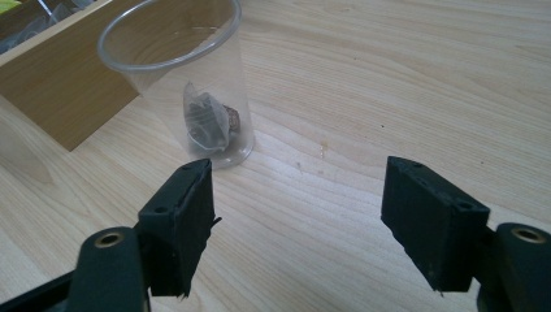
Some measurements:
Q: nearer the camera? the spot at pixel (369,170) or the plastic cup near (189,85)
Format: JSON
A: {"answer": "plastic cup near (189,85)"}
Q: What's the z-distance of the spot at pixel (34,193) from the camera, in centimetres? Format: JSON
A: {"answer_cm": 20.5}
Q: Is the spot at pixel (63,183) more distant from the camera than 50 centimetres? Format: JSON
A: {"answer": false}
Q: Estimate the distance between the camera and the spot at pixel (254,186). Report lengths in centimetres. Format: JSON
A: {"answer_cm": 18.6}
